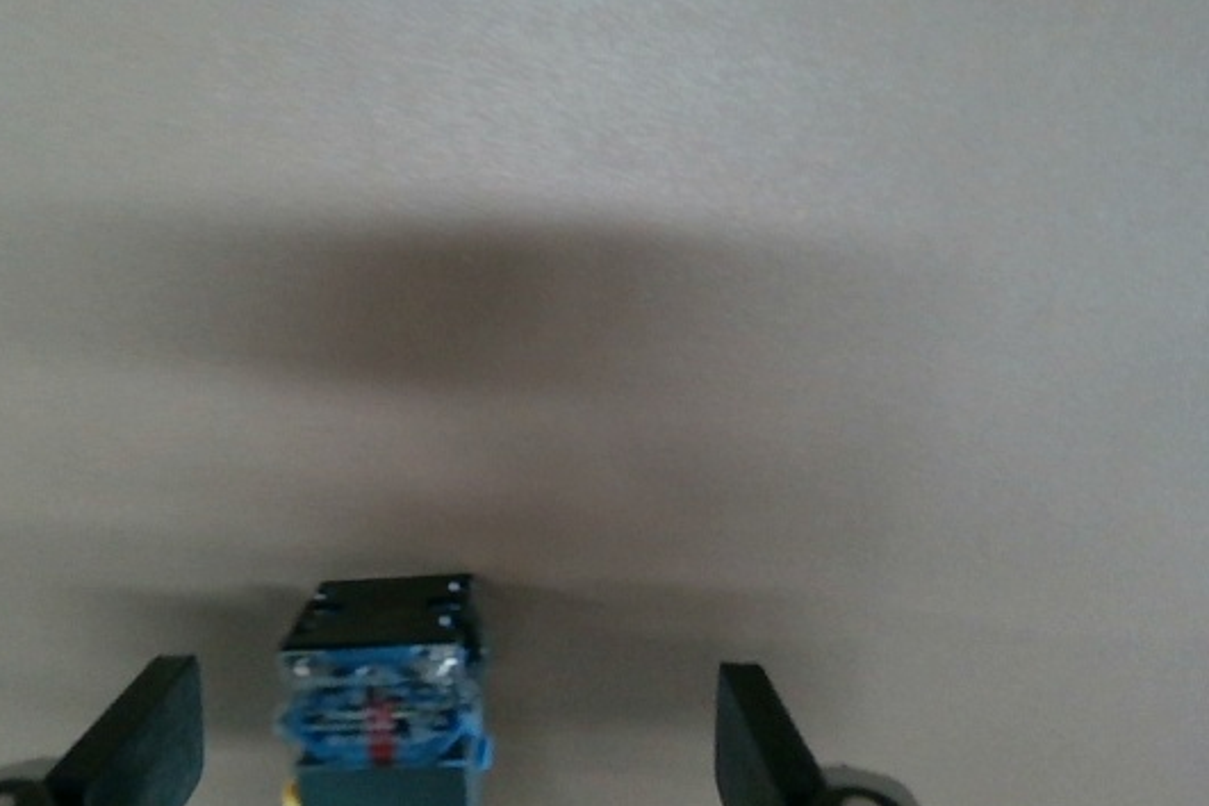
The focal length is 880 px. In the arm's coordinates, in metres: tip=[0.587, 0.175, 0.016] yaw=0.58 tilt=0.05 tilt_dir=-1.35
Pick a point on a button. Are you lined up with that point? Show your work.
Button: at (379, 722)
Spot straight below the gripper: (466, 683)
Gap right in the picture ≈ -0.015 m
Gap up in the picture ≈ -0.003 m
Picture right, in the arm's axes = (cos(yaw), sin(yaw)) = (cos(0.58), sin(0.58)) = (0.836, 0.548)
Picture up, in the arm's axes = (-sin(yaw), cos(yaw)) = (-0.548, 0.836)
Move = gap right · picture right + gap up · picture up = -0.015 · (0.836, 0.548) + (-0.003) · (-0.548, 0.836) = (-0.011, -0.011) m
Goal = tip + move = (0.587, 0.175) + (-0.011, -0.011) = (0.576, 0.164) m
Distance to move = √((-0.011)² + (-0.011)²) = 0.016 m
Lined up (within 0.02 m)? 0.016 < 0.02, so yes
